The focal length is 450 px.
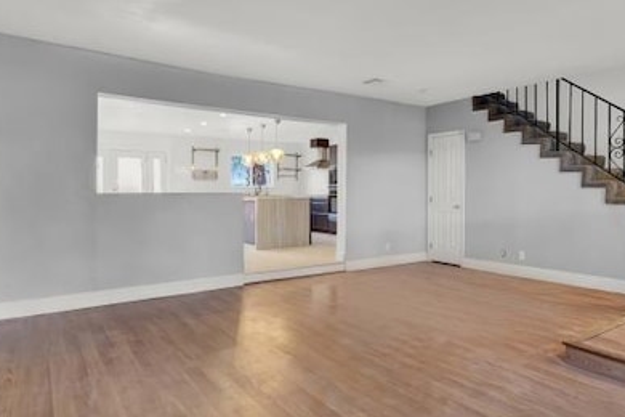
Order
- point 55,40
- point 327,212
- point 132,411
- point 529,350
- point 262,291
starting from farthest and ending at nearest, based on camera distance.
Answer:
point 327,212
point 262,291
point 55,40
point 529,350
point 132,411

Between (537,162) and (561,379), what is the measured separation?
3805 mm

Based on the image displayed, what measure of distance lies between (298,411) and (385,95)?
5.14 metres

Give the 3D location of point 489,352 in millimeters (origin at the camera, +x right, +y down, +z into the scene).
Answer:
(1337, 1072, 3283)

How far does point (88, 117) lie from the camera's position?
15.9 feet

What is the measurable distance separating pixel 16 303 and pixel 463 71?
17.1ft

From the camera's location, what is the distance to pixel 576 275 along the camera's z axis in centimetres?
539

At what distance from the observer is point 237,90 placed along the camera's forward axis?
5718mm

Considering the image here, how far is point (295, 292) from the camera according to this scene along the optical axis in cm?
539

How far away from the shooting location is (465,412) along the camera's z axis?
7.90 feet

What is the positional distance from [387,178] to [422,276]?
1712 millimetres

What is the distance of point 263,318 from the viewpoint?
14.3 ft

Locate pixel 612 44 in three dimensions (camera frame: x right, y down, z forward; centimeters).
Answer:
(292, -159, 405)

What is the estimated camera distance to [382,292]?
5288mm

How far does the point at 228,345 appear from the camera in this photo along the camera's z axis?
11.8 feet

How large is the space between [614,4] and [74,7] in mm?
4170

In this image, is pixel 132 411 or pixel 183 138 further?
pixel 183 138

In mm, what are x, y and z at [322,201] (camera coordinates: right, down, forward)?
(322, -189, 11385)

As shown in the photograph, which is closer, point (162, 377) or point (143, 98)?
point (162, 377)

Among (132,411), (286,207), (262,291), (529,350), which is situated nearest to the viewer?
(132,411)

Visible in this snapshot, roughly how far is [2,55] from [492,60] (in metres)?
4.81

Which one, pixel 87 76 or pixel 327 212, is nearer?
pixel 87 76

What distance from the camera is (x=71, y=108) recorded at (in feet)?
15.7
